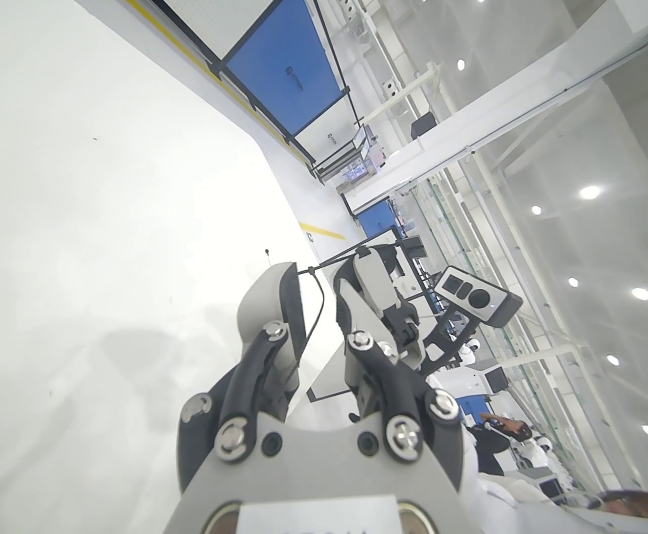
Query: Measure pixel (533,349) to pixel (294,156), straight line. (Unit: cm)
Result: That's roughly 468.0 centimeters.
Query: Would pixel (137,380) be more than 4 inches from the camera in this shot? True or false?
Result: True.
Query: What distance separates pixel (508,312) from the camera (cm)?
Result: I'd estimate 20.5 centimeters.
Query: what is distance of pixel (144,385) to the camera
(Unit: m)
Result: 0.174 meters from the camera.
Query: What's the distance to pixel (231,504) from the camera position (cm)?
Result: About 5.2 centimeters.
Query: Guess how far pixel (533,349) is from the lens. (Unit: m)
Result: 3.664 meters.
